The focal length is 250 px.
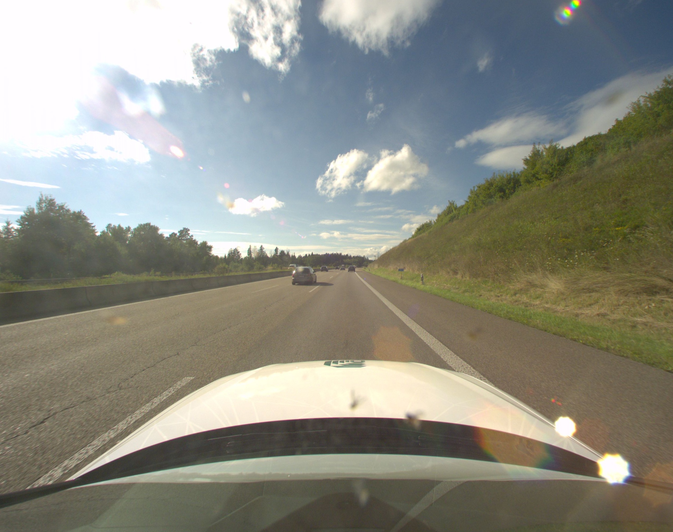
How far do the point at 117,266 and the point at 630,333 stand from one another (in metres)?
77.1

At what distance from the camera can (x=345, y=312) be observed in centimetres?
831

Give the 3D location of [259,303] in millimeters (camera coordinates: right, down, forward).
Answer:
(-3517, 1636, 10837)

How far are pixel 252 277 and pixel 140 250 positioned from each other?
6060 centimetres

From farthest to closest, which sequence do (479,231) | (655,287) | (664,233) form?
(479,231) → (664,233) → (655,287)

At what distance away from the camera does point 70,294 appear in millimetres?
9765

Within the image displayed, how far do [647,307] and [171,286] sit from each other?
67.2ft

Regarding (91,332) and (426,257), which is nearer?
(91,332)

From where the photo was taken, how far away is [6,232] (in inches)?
2175

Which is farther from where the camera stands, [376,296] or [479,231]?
[479,231]

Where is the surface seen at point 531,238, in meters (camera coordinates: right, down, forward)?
(11.95, -1.64, 15.83)

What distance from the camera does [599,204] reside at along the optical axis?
47.3 feet

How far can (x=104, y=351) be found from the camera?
4.68m

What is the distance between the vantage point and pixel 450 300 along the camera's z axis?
10.7 metres

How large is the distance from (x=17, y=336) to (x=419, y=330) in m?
9.28

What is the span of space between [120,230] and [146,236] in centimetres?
642

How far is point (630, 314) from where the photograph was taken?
22.3 feet

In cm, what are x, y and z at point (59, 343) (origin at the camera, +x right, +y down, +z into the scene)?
(-588, 163, 525)

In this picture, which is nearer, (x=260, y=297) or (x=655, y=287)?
(x=655, y=287)

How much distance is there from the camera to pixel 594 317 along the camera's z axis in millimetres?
7211

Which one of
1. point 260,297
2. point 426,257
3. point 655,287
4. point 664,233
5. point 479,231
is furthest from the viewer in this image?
point 426,257

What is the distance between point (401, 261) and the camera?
4138cm

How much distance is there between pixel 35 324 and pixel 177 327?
4.45 m
